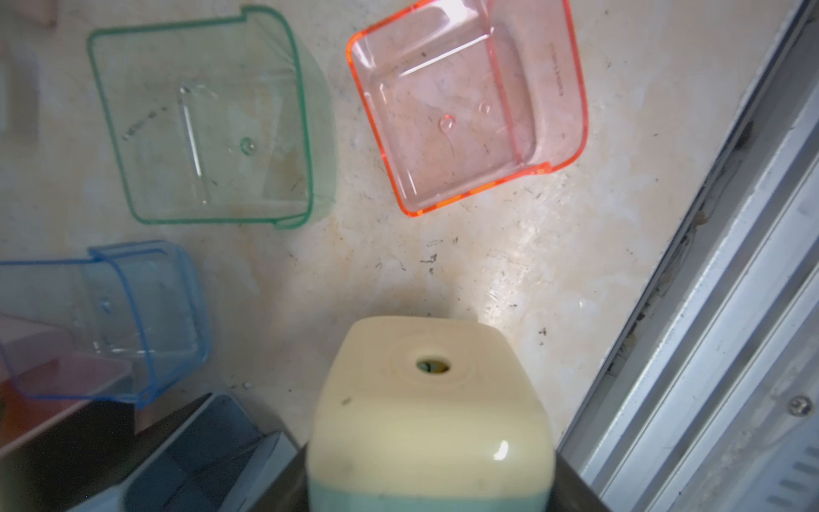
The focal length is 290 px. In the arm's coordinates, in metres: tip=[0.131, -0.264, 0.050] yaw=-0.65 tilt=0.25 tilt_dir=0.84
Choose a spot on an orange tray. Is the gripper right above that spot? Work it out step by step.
Orange tray: at (465, 106)
Going straight down, the gripper lands at: (418, 370)
Error right in the picture ≈ 0.018 m
Error up in the picture ≈ 0.103 m
Picture right, in the arm's axes = (cos(yaw), sin(yaw)) = (cos(-0.65), sin(-0.65)) = (0.796, -0.605)
Picture up, in the arm's axes = (-sin(yaw), cos(yaw)) = (0.605, 0.796)
Move = error right × picture right + error up × picture up = 0.018 × (0.796, -0.605) + 0.103 × (0.605, 0.796) = (0.077, 0.071) m
New position = tip + move = (0.131, -0.264) + (0.077, 0.071) = (0.208, -0.193) m
Distance to move = √(0.077² + 0.071²) = 0.105 m
Lined up (within 0.02 m)? 0.105 ≥ 0.02, so no
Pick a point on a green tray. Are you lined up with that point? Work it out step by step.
Green tray: at (208, 120)
Going straight down, the gripper lands at: (418, 370)
Error right in the picture ≈ -0.077 m
Error up in the picture ≈ 0.098 m
Picture right, in the arm's axes = (cos(yaw), sin(yaw)) = (cos(-0.65), sin(-0.65)) = (0.796, -0.605)
Picture up, in the arm's axes = (-sin(yaw), cos(yaw)) = (0.605, 0.796)
Move = error right × picture right + error up × picture up = -0.077 × (0.796, -0.605) + 0.098 × (0.605, 0.796) = (-0.002, 0.125) m
New position = tip + move = (0.131, -0.264) + (-0.002, 0.125) = (0.129, -0.139) m
Distance to move = √((-0.002)² + 0.125²) = 0.125 m
Lined up (within 0.02 m)? 0.125 ≥ 0.02, so no
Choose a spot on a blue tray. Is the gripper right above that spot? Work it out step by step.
Blue tray: at (111, 319)
Going straight down, the gripper lands at: (418, 370)
Error right in the picture ≈ -0.131 m
Error up in the picture ≈ 0.026 m
Picture right, in the arm's axes = (cos(yaw), sin(yaw)) = (cos(-0.65), sin(-0.65)) = (0.796, -0.605)
Picture up, in the arm's axes = (-sin(yaw), cos(yaw)) = (0.605, 0.796)
Move = error right × picture right + error up × picture up = -0.131 × (0.796, -0.605) + 0.026 × (0.605, 0.796) = (-0.089, 0.100) m
New position = tip + move = (0.131, -0.264) + (-0.089, 0.100) = (0.042, -0.164) m
Distance to move = √((-0.089)² + 0.100²) = 0.134 m
Lined up (within 0.02 m)? 0.134 ≥ 0.02, so no
